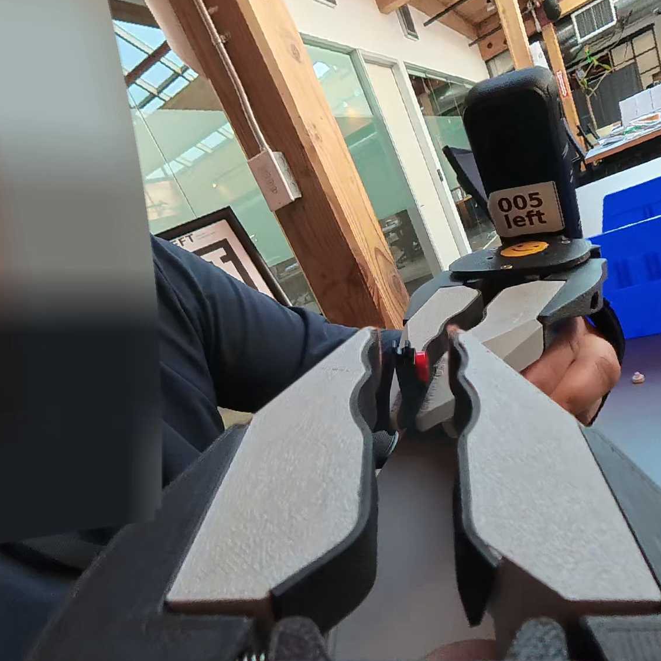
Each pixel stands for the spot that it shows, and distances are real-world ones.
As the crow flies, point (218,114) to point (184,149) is 414 mm.
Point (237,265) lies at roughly 1195 mm from the camera.
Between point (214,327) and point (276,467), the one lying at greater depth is point (214,327).
